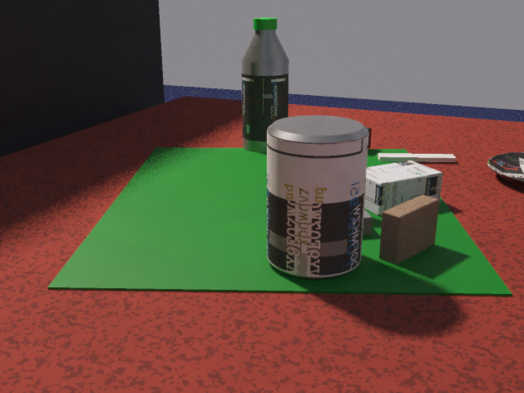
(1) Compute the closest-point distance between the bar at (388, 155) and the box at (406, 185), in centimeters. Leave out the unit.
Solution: 10.6
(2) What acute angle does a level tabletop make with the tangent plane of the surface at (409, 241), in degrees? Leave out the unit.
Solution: 90
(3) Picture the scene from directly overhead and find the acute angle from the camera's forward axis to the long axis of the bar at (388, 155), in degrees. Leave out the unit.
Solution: 87
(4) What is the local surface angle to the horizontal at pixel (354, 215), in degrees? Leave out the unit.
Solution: 90
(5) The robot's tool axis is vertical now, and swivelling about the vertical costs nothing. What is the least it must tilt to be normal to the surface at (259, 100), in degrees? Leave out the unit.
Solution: 90
